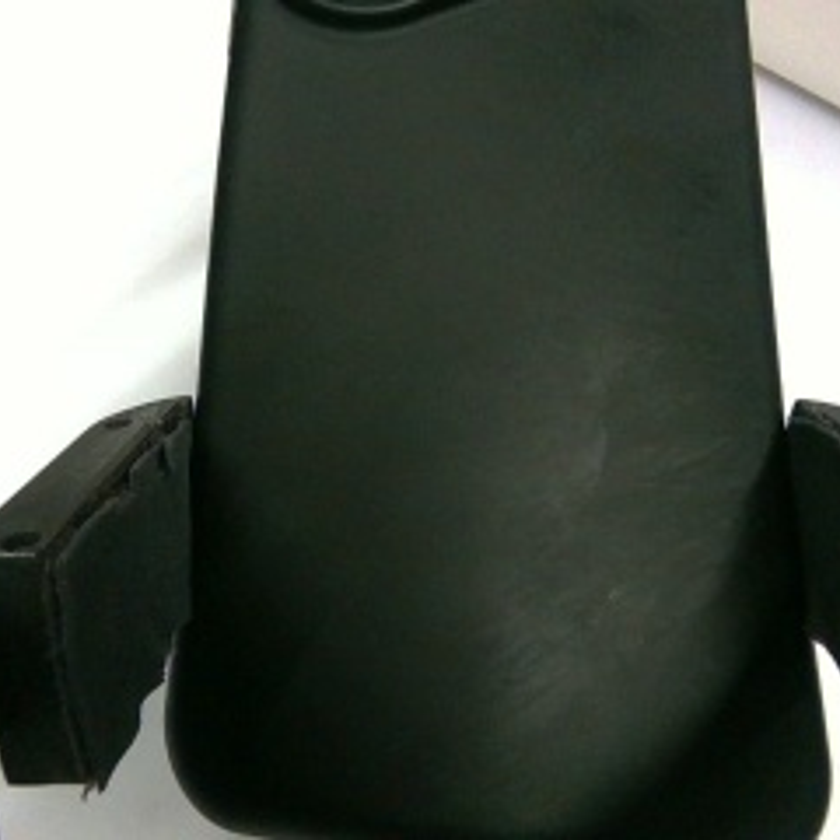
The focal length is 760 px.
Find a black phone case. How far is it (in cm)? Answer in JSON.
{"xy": [491, 656], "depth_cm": 7.9}
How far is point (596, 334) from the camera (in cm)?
8.9
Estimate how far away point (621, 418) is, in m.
0.086
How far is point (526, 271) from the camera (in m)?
0.090
